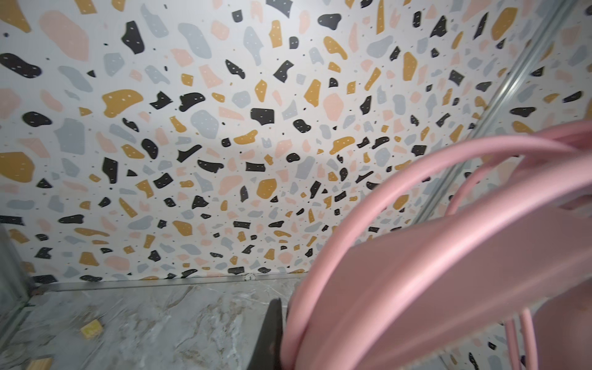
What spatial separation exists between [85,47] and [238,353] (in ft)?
2.213

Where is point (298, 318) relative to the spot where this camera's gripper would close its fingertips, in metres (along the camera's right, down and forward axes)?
(0.002, -0.019, -0.037)

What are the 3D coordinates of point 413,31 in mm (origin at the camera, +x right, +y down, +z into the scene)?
(277, -350, 476)

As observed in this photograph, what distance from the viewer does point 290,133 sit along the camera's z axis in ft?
1.717

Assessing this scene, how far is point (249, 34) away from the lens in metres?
0.398

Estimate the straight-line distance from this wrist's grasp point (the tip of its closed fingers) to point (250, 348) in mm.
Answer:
578

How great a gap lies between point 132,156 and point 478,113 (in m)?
0.952

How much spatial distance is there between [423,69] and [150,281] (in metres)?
0.943

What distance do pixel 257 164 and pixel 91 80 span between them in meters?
0.337

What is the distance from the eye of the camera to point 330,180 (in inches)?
24.85

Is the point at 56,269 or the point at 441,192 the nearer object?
the point at 56,269

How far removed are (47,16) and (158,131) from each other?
0.199 m

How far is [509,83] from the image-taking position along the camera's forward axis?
0.593m

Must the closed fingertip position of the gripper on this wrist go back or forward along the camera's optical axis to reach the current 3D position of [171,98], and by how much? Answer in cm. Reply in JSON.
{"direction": "forward", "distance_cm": 32.2}

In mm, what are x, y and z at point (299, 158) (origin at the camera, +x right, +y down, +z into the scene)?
(19, -90, 565)

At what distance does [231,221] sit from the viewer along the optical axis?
614 millimetres

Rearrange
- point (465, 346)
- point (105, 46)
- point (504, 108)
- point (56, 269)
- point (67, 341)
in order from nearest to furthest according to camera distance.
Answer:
point (105, 46), point (67, 341), point (56, 269), point (504, 108), point (465, 346)

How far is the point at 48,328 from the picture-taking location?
477 millimetres

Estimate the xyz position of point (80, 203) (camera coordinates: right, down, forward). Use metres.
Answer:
(-0.483, 0.018, 0.472)

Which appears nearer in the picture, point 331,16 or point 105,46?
point 105,46

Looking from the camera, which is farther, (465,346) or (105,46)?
(465,346)

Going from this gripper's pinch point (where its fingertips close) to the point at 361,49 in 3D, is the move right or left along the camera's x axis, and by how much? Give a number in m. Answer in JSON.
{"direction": "right", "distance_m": 0.158}

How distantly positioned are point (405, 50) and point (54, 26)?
0.664m

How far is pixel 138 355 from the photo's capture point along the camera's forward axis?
1.580 ft

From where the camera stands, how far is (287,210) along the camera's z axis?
64.8 cm

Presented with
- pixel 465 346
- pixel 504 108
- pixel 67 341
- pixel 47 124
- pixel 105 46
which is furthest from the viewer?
pixel 465 346

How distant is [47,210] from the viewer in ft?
1.507
